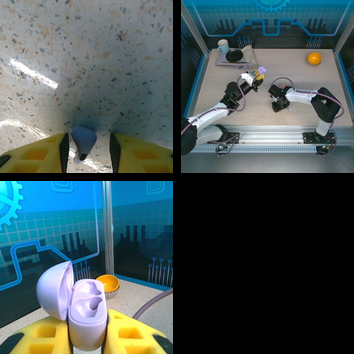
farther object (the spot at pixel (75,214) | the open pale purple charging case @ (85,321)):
The spot at pixel (75,214).
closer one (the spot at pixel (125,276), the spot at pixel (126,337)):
The spot at pixel (126,337).
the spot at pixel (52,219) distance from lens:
61 cm.
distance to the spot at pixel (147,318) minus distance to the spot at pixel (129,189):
-20 cm.
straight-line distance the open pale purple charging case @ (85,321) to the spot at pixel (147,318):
51 cm.
